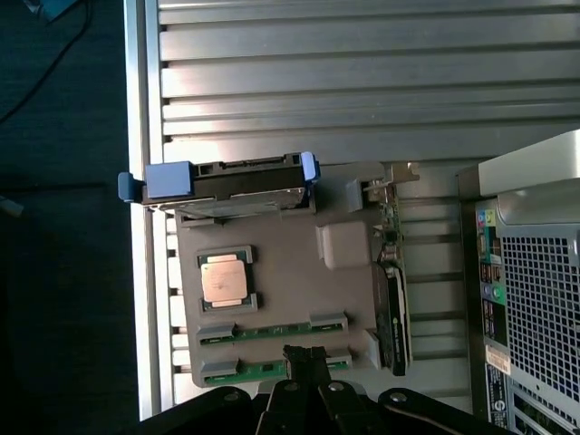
What's the range from the camera to the slatted table near [363, 82]? 37.8 cm, roughly.
Between the spot at [294, 275] and the slatted table near [363, 82], how far is it? 21.5 cm
The spot at [109, 217] — depth? I'd estimate 122.8 cm.
Can you tell if the spot at [511, 309] is more than 20 cm away from the camera? True or false? True.
